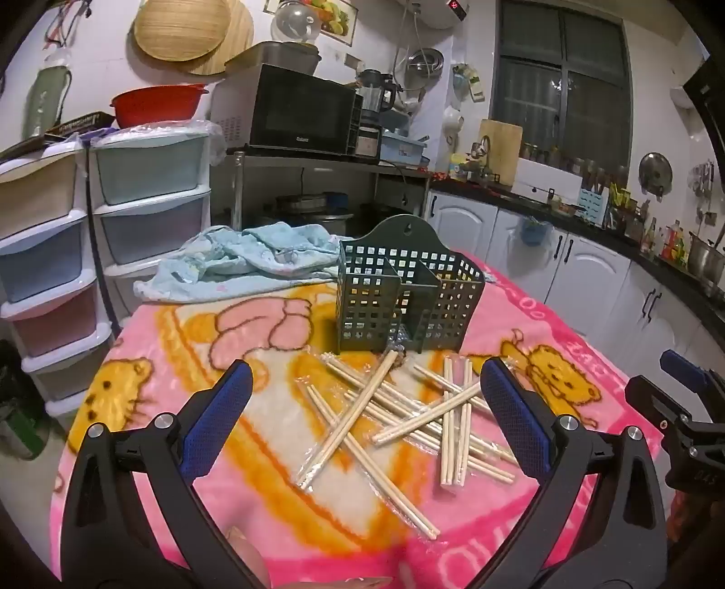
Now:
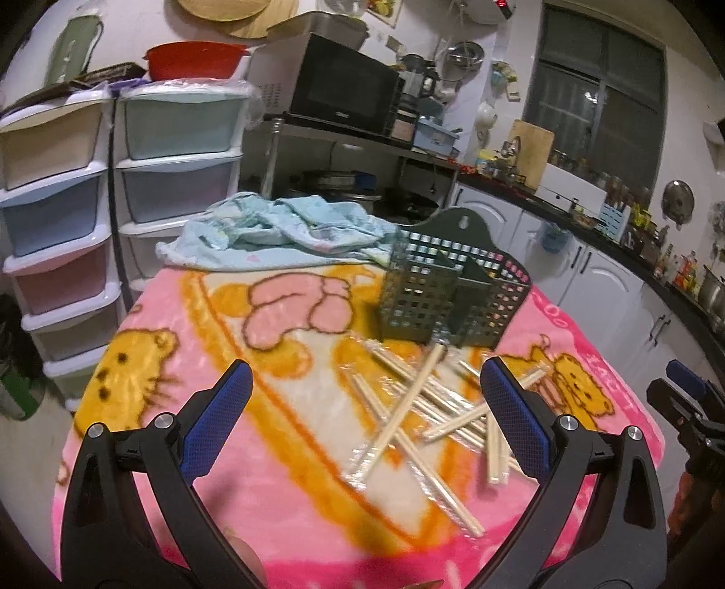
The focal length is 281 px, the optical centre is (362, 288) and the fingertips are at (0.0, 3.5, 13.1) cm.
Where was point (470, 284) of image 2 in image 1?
[420, 289]
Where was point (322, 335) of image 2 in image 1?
[281, 353]
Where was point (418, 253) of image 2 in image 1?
[366, 266]
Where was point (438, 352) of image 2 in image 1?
[392, 358]
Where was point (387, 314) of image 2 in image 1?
[340, 327]
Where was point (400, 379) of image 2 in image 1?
[352, 388]
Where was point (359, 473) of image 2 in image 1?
[308, 476]
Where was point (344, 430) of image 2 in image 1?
[296, 437]
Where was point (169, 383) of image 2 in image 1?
[145, 403]
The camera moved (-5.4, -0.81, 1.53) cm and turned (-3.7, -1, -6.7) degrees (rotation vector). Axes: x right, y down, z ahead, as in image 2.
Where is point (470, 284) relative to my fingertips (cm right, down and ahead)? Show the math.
Match in image 1: (420, 289)
Lens distortion: too large to triangulate
Depth by eye ~ 29.5 cm
Right of the camera ~ 12.0 cm
Down from the camera ~ -0.5 cm
From the fingertips = (right, down, depth) - fingertips = (12.0, -0.5, 29.5) - (0.0, 3.5, 13.1) = (12.0, -4.0, 16.4) cm
Would closing now pinch that exact spot? no
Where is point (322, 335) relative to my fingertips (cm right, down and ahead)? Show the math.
Match in image 1: (281, 353)
Lens distortion: too large to triangulate
Depth by eye ~ 30.6 cm
Right of the camera = (x - centre x) * depth / focal length = (322 - 362) * 30.6 / 281 = -4.4 cm
Down from the camera = (y - centre y) * depth / focal length = (335 - 288) * 30.6 / 281 = 5.1 cm
From the fingertips = (right, down, depth) - fingertips = (-4.4, 5.1, 30.6) - (0.0, 3.5, 13.1) = (-4.4, 1.6, 17.5) cm
Would closing now pinch that exact spot? no
